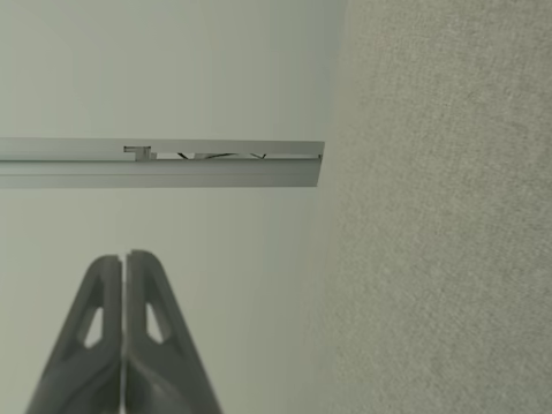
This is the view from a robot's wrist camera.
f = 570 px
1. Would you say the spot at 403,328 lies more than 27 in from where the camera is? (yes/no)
no
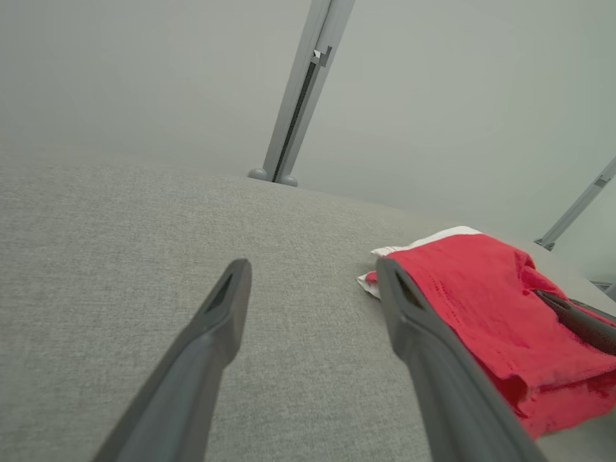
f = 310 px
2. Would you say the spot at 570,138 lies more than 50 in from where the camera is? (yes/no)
no
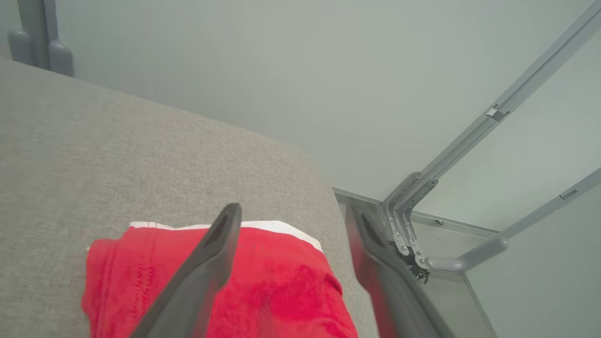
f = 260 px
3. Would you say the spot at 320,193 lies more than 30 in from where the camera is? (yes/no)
no
